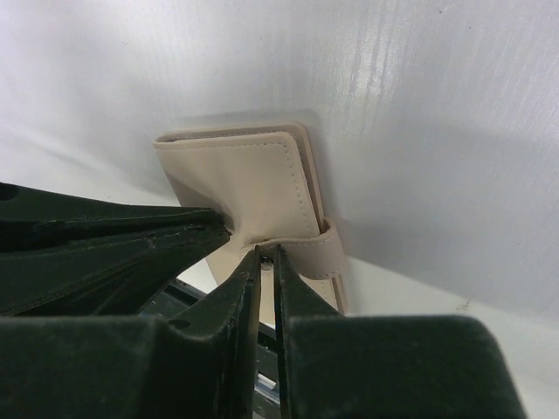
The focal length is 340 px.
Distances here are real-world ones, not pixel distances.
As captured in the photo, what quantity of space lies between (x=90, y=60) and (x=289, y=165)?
117 mm

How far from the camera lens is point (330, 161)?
127 mm

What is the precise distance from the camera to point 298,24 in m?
0.10

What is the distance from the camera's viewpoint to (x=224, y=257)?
178mm

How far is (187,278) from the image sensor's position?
241 mm

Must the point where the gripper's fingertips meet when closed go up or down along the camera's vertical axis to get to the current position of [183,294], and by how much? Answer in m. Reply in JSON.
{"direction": "down", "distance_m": 0.044}

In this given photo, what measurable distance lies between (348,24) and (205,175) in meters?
0.08

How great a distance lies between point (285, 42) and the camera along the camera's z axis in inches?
4.32

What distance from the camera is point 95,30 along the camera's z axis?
0.493 feet

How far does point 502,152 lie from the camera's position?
3.78 inches

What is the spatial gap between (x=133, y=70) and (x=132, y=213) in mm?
67

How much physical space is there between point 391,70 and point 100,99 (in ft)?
0.48

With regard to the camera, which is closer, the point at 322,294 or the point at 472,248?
the point at 472,248

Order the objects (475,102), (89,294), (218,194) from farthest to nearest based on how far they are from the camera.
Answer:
(218,194) > (89,294) > (475,102)

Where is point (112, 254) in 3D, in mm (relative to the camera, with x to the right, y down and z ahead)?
(-59, 15, 118)

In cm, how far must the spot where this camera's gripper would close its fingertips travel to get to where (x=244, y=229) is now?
1.7

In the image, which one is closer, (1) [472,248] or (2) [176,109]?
(1) [472,248]

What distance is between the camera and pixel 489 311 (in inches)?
5.05

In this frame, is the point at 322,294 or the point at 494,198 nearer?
the point at 494,198

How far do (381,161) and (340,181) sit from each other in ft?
0.06

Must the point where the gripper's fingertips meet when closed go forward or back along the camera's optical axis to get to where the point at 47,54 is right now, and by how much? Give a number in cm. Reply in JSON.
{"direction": "forward", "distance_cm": 2.8}

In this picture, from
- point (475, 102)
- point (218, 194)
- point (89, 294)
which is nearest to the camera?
point (475, 102)

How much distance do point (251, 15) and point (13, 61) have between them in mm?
172

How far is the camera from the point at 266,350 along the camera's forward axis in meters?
0.25

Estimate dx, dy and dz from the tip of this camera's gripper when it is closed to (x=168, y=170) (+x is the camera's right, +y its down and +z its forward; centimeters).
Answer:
(-4.6, -3.8, 0.7)

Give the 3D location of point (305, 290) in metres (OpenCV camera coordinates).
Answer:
(0.007, 0.022, 0.097)

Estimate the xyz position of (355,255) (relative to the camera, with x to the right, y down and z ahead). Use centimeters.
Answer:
(3.2, 1.9, 14.7)
